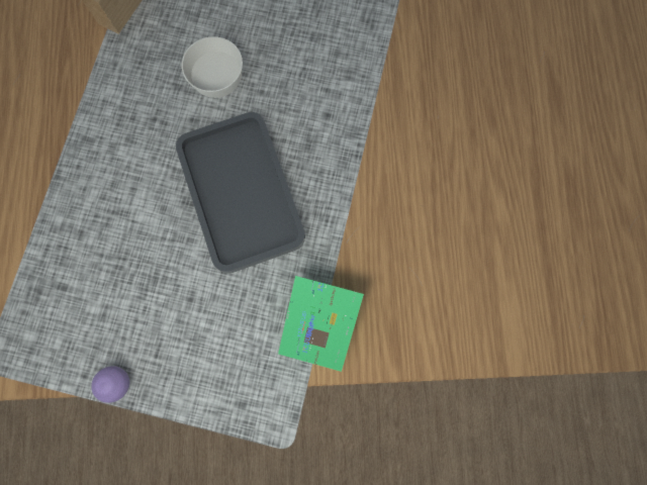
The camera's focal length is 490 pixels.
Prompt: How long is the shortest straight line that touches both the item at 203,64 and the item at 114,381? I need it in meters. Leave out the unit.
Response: 0.299

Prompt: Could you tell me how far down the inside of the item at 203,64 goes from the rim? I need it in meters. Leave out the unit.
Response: 0.020

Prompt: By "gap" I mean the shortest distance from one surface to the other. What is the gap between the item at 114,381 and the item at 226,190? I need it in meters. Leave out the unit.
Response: 0.133

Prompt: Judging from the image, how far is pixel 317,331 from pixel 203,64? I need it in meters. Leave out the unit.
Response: 0.330

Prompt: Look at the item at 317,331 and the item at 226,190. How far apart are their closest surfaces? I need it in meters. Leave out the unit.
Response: 0.033

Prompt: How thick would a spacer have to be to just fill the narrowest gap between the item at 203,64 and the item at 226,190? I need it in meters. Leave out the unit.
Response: 0.031

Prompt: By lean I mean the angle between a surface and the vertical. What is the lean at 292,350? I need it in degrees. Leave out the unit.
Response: 57

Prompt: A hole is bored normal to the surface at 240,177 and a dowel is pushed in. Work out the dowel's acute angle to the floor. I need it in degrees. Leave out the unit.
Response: 90

